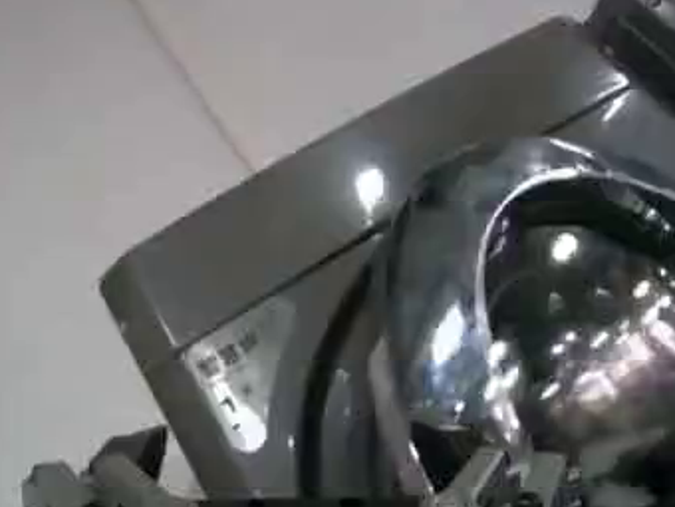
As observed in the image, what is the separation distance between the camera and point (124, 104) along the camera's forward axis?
1816 mm

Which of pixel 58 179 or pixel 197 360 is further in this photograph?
pixel 58 179

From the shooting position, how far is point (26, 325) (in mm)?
1521

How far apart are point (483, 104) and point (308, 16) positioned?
131.9 centimetres

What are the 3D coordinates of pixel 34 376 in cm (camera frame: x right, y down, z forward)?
(-71.5, 29.0, 146.5)

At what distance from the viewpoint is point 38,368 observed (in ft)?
4.840

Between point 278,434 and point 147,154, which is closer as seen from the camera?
point 278,434

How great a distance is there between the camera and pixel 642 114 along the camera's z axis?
788mm

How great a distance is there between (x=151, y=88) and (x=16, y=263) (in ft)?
2.040

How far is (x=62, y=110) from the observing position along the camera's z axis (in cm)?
180.6

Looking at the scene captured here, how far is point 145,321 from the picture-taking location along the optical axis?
26.80 inches

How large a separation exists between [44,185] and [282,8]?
2.853ft

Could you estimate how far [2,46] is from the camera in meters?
1.908

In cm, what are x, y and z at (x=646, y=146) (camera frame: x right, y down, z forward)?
(33.8, -11.7, 77.1)

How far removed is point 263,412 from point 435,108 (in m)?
0.400

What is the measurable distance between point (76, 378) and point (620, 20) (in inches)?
50.01

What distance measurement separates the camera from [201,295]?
2.253 feet

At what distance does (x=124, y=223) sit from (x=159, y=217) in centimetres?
9.4

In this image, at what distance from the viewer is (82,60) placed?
1.886 m

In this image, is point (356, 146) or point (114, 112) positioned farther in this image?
point (114, 112)

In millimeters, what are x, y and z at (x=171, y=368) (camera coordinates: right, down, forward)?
(-173, 120, 662)
